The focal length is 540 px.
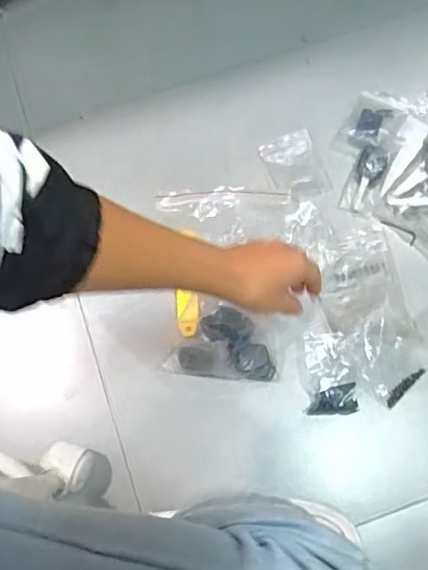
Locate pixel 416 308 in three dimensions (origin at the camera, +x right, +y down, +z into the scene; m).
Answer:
(0.236, 0.028, 0.625)

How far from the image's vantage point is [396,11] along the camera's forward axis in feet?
2.494

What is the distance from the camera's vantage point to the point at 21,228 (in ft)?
0.842

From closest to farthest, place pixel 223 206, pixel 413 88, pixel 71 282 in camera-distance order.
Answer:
pixel 71 282
pixel 223 206
pixel 413 88

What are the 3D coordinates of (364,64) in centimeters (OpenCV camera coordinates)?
(20.2, -29.4, 73.9)

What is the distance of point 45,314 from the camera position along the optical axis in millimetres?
651

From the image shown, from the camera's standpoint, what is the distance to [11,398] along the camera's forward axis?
64.8cm

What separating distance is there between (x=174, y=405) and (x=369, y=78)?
0.498 metres

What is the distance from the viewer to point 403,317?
2.031ft

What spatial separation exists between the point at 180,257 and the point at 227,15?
1.690 ft

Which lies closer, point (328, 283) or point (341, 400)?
point (341, 400)

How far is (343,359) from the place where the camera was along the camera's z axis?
592 mm

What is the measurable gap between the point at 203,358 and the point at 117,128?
346 millimetres

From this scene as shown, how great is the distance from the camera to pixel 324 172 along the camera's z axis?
0.687 metres

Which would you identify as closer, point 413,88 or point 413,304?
point 413,304

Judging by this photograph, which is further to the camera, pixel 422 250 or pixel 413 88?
pixel 413 88

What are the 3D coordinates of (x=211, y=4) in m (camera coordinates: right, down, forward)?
(-0.002, -0.373, 0.750)

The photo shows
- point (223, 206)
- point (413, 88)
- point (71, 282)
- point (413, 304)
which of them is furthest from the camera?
point (413, 88)

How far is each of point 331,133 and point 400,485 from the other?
434mm

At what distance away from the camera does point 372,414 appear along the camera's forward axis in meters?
0.593

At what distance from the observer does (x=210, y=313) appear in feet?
2.119

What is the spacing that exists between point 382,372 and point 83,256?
16.17 inches

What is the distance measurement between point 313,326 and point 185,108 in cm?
34.2
